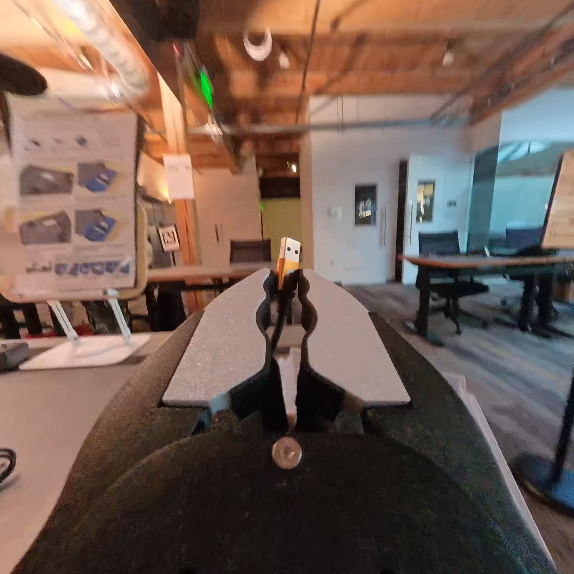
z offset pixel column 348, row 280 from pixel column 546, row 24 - 2.40 m
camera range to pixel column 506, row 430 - 1.21 m
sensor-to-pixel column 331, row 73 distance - 3.64 m
